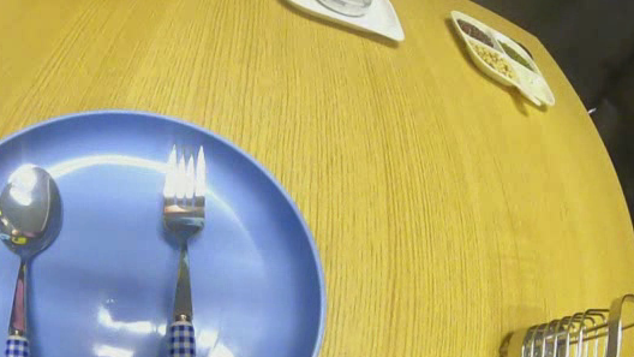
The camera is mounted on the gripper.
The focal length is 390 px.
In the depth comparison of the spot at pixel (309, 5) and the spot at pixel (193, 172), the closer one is the spot at pixel (193, 172).
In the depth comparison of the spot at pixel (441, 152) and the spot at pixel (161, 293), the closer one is the spot at pixel (161, 293).
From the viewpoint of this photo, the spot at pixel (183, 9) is 32.3 centimetres away.
